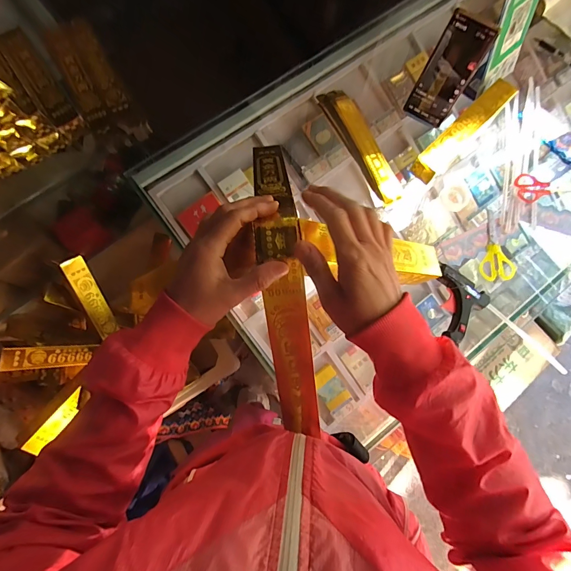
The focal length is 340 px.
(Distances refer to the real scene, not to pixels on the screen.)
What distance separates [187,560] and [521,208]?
2.200 feet

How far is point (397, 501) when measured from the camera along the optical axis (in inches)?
14.26

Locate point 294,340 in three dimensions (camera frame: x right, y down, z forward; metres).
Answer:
(0.009, 0.057, 0.349)

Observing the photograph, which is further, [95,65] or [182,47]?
[182,47]

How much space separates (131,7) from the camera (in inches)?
67.51

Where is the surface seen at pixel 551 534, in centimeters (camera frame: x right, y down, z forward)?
(20.5, 19.1, 25.9)

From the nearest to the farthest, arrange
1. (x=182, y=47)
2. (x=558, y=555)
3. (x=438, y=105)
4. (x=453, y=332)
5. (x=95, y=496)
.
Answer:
(x=558, y=555), (x=95, y=496), (x=453, y=332), (x=438, y=105), (x=182, y=47)

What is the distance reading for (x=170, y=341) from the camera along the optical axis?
0.306 metres

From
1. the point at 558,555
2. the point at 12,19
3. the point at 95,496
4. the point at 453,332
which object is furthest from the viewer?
the point at 12,19

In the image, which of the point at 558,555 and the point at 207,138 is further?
the point at 207,138

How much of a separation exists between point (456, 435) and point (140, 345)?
0.271 meters

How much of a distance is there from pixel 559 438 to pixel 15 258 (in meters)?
1.725

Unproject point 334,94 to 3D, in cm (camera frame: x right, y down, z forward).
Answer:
(9.1, -35.3, 62.1)

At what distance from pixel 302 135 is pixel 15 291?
2.375 ft

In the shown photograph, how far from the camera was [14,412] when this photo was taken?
76.4 centimetres

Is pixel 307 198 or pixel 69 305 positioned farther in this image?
pixel 69 305

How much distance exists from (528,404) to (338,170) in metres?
1.150

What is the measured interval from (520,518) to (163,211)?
2.021ft

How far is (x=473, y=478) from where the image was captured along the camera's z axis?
27.2cm

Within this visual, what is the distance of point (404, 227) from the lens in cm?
69.9

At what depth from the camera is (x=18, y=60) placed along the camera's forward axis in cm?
56.7

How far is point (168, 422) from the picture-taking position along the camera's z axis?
100.5cm

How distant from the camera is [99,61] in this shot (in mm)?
600
